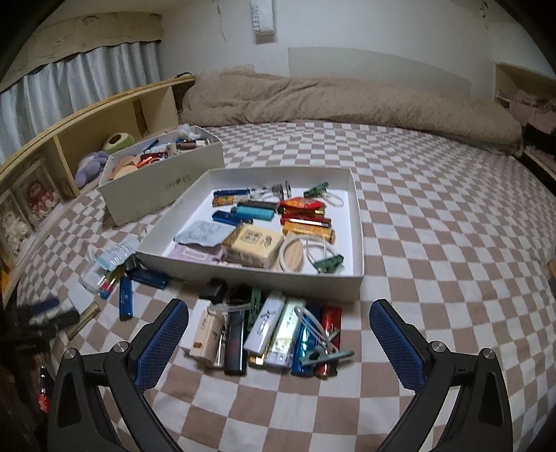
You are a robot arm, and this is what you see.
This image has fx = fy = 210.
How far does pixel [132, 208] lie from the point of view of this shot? 15.8 in
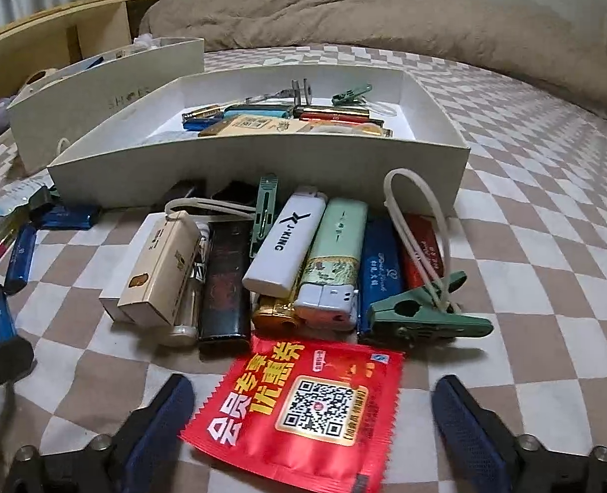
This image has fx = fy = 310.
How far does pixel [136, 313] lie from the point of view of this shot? 4.3 in
